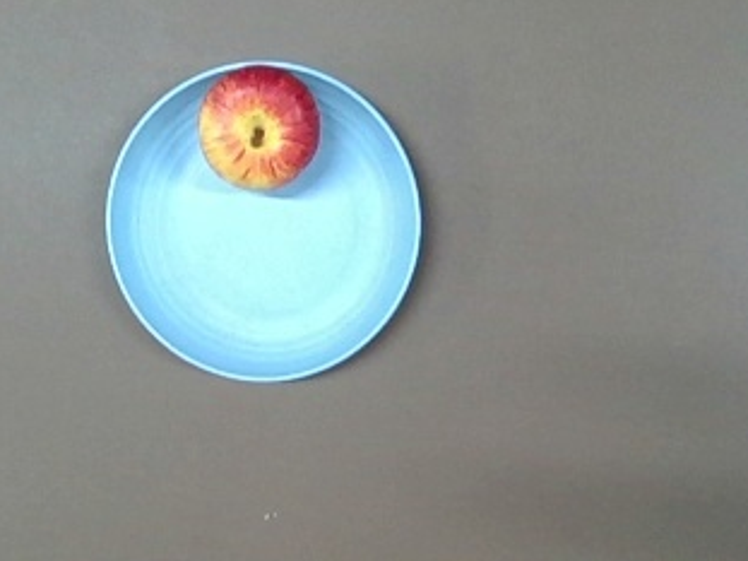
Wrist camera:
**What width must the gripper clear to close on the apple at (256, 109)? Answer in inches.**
2.8in

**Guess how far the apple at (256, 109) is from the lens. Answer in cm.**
54.1cm

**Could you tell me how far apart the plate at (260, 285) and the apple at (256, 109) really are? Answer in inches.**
4.6in

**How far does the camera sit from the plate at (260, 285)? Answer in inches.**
23.8in

